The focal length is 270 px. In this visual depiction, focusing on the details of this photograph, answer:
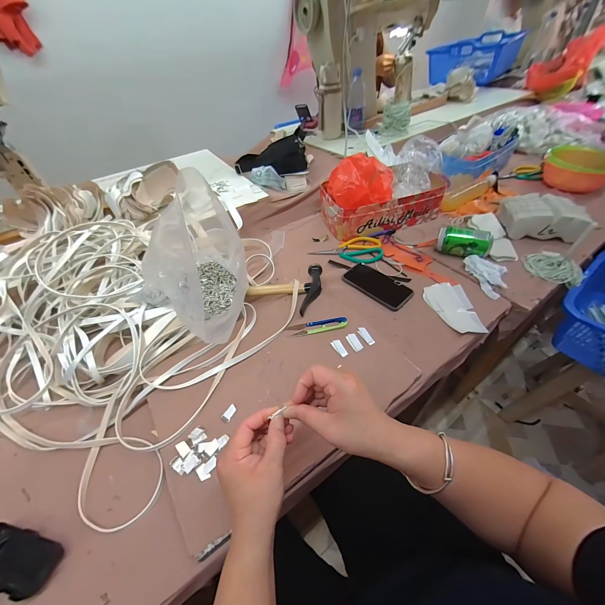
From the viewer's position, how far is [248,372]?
47.5 cm

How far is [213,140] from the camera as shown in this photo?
2.161 meters

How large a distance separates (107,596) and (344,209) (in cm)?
76.8

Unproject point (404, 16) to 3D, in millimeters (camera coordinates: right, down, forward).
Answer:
(391, -1099, 1041)

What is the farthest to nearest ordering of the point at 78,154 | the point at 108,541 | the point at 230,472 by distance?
the point at 78,154 > the point at 108,541 > the point at 230,472

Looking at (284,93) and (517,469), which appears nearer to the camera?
(517,469)

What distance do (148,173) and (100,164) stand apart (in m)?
1.548

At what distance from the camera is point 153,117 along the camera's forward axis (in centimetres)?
184.5

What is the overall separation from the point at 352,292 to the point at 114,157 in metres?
2.041

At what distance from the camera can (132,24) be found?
59.22 inches

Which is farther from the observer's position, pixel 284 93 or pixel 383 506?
pixel 284 93

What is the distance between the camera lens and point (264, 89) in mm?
2007

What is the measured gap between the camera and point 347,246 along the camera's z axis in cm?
72.4

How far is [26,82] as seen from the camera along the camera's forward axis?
1.337 m

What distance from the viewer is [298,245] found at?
0.753 m

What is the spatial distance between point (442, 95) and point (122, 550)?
1.779m

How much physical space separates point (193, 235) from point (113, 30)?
1.701m

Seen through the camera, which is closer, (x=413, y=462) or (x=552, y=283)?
(x=413, y=462)

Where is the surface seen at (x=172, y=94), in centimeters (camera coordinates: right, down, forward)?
(-88.1, -141.3, 184.1)

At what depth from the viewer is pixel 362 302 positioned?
0.591 meters

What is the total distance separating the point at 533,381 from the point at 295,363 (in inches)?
42.61

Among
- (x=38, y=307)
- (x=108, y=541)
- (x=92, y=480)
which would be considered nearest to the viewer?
(x=108, y=541)

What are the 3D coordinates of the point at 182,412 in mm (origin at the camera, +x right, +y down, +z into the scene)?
(-195, 179, 439)
